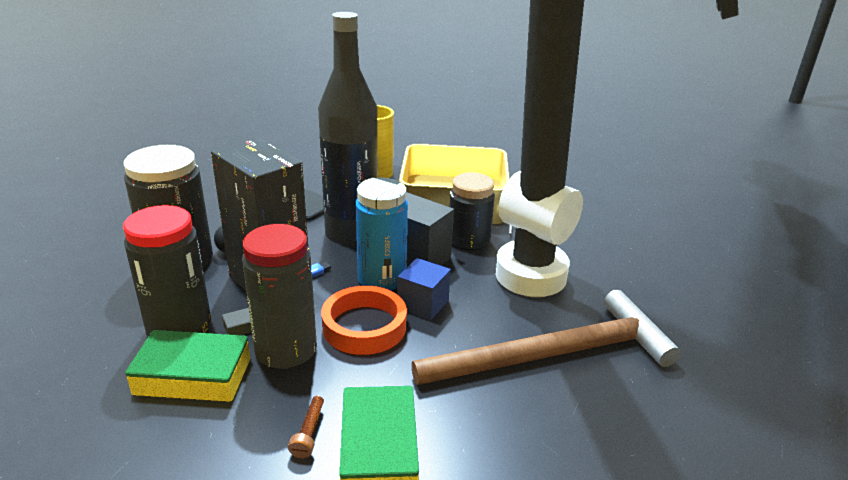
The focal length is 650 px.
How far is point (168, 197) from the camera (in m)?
0.761
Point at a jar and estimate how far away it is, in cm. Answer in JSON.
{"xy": [381, 232], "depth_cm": 75.6}
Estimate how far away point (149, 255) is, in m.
0.642
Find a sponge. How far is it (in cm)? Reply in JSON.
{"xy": [189, 365], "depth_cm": 63.9}
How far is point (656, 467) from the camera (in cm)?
58.8
